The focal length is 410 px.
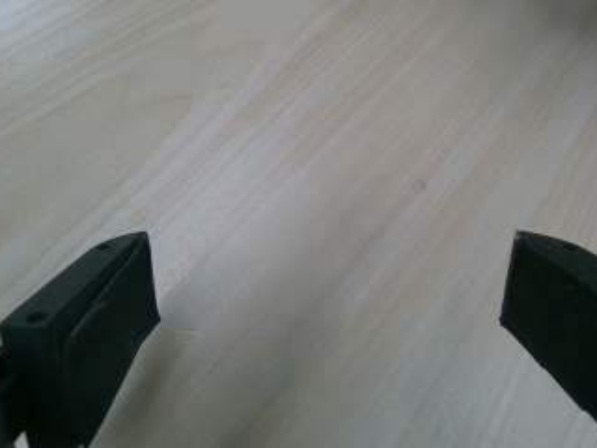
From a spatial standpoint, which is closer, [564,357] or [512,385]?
[564,357]

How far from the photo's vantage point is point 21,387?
0.195 ft

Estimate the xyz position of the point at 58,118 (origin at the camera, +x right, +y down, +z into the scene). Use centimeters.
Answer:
(-8.3, -3.6, 13.7)

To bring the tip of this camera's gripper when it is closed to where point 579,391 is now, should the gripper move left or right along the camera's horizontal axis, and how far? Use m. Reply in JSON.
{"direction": "right", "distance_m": 0.046}

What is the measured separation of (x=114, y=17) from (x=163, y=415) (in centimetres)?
14.5

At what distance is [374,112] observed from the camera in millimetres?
167

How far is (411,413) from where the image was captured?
0.13m

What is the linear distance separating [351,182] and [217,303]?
0.219 ft

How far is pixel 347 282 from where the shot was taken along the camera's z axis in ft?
0.46

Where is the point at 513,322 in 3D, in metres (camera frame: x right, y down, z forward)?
(0.049, 0.022, 0.094)

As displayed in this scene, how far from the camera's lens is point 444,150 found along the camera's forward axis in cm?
16.9

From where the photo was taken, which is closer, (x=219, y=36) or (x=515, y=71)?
(x=219, y=36)

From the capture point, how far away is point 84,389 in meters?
0.07

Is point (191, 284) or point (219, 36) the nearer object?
point (191, 284)

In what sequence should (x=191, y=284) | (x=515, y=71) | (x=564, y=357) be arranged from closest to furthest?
(x=564, y=357) < (x=191, y=284) < (x=515, y=71)

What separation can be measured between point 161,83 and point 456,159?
0.12 meters

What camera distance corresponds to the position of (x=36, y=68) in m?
0.14

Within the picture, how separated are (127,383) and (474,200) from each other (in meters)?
0.14

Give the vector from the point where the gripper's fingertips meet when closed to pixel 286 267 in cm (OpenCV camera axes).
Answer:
(-1.1, 0.7, 2.3)

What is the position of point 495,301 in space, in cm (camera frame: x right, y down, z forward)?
(7.2, 2.8, 15.0)

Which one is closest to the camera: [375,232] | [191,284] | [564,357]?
[564,357]

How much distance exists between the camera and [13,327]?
57mm

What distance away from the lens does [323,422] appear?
123 millimetres

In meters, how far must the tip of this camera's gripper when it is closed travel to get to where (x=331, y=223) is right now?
0.03

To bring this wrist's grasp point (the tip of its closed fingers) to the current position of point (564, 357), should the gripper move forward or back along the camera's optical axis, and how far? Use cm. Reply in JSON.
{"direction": "back", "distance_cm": 3.5}

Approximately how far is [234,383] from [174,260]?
0.139 feet

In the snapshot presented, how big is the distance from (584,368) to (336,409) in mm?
72
